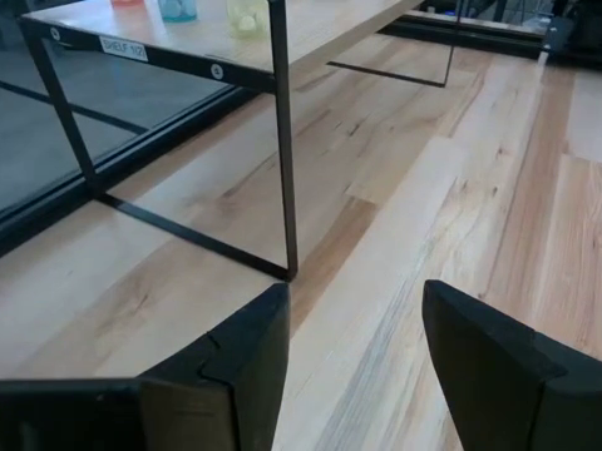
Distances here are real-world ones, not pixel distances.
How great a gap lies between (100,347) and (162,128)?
0.830 feet

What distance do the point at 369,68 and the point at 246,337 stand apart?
0.600 metres

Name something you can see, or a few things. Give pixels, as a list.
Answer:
- shelf [340, 15]

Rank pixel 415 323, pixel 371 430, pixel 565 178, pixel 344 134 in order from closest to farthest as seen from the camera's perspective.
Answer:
1. pixel 371 430
2. pixel 415 323
3. pixel 565 178
4. pixel 344 134

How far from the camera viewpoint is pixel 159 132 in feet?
1.402

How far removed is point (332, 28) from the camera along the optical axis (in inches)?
9.87

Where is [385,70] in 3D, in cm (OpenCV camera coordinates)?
(12.5, -22.8, 59.5)

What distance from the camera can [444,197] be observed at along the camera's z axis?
360 millimetres

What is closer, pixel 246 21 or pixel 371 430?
pixel 371 430

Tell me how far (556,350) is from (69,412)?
6.9 centimetres

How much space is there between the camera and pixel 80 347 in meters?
0.253

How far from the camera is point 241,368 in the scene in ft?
0.207

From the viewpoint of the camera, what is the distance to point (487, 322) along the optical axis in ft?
0.251

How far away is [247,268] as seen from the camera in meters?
0.300

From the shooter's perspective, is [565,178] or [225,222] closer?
[225,222]

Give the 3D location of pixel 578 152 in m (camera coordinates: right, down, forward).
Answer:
(0.294, -0.078, 0.414)

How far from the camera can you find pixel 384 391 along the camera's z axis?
0.225 m
